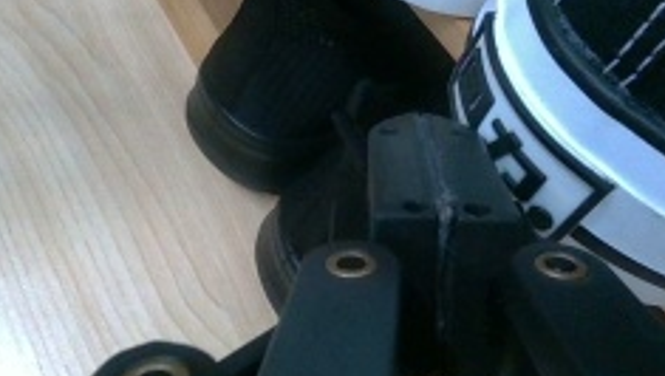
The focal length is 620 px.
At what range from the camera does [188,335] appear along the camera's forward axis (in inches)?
11.05

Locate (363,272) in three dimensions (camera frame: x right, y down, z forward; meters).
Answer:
(0.004, 0.010, 0.075)

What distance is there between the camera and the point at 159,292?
0.288 metres

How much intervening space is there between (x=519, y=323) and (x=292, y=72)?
0.639 ft

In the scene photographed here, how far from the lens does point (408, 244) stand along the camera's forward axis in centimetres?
8.3

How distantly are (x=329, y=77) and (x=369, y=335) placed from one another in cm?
19.5

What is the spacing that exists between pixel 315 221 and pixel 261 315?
7.2 cm

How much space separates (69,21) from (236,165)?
15.3 centimetres

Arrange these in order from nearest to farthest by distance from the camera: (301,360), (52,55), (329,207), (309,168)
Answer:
(301,360), (329,207), (309,168), (52,55)

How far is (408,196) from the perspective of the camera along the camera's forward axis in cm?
8.7

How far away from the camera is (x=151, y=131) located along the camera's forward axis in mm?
328

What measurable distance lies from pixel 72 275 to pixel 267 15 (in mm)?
150

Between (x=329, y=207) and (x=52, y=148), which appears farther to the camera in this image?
(x=52, y=148)

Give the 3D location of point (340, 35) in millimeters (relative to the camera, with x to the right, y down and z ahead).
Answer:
(4, -59, 233)

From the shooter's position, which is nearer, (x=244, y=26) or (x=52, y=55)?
(x=244, y=26)

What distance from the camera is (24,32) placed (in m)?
0.348

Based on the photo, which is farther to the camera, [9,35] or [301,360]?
[9,35]

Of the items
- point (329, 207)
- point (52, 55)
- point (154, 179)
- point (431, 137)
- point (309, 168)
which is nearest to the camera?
point (431, 137)

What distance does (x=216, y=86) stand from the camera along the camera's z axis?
10.81 inches

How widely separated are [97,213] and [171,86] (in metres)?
0.084

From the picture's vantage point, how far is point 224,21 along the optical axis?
1.192ft

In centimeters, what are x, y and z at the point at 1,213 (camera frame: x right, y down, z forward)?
(-15.5, 1.2, 29.6)

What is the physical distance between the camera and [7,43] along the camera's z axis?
0.343 metres
